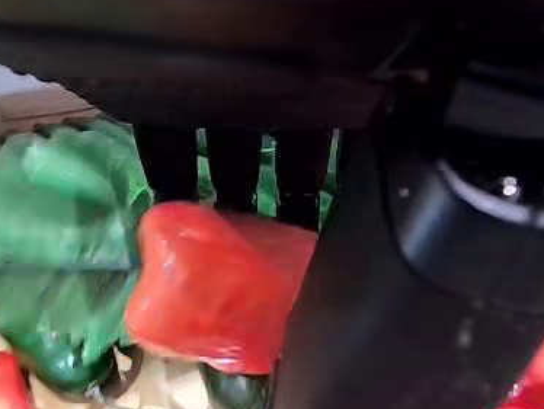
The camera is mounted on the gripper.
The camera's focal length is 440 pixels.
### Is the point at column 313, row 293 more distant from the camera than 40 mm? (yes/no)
yes

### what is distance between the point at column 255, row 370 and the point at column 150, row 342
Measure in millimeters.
25 mm

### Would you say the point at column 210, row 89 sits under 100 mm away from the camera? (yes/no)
yes

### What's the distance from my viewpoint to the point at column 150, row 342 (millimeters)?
94 mm

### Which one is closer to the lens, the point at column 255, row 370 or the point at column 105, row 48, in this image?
the point at column 105, row 48

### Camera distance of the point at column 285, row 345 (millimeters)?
82 mm

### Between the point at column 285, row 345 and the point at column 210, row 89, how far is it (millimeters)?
48 mm

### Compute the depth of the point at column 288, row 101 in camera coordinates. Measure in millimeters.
68 mm

